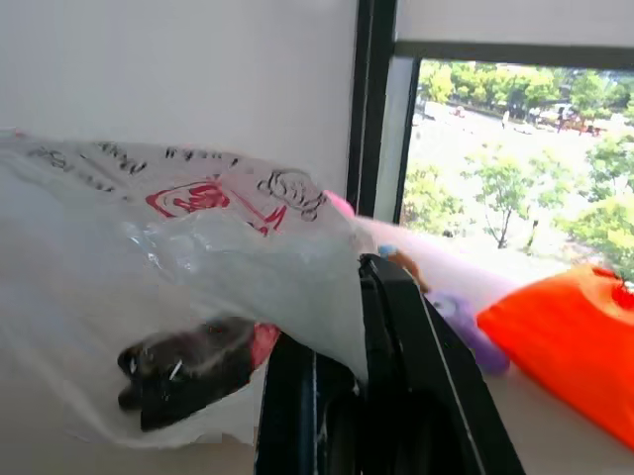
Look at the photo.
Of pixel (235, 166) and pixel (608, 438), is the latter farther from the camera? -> Yes.
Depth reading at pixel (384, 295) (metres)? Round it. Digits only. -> 0.07
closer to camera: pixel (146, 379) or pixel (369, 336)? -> pixel (369, 336)
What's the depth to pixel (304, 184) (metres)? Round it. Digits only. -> 0.11
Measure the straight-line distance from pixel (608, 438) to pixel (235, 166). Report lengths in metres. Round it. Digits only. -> 0.32
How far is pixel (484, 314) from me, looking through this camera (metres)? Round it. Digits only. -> 0.34
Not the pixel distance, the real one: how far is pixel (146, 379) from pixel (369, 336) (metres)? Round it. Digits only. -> 0.21
